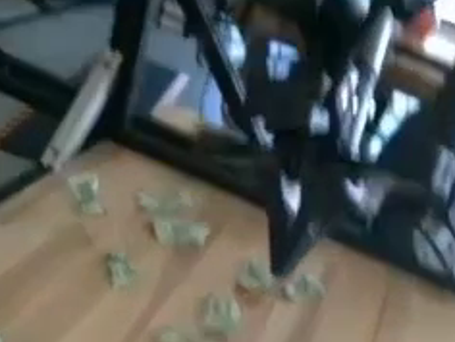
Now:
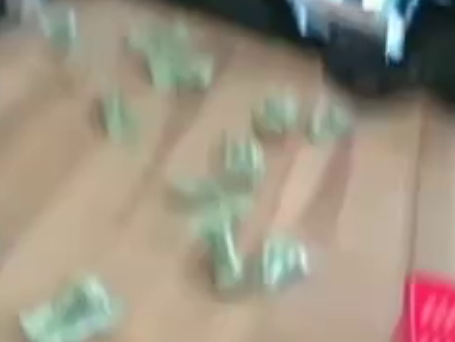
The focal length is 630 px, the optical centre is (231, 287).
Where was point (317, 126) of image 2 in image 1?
[291, 288]
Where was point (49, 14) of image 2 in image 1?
[77, 177]
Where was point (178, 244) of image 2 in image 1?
out of view
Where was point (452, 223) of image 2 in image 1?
out of view
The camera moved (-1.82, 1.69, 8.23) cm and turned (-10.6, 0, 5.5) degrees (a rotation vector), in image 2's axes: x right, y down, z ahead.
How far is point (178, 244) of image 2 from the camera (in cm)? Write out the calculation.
In image 1: out of view, so can't triangulate
Depth by eye ≈ 39.4 cm
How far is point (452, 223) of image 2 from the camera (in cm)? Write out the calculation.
In image 1: out of view, so can't triangulate
Depth by eye ≈ 47.8 cm
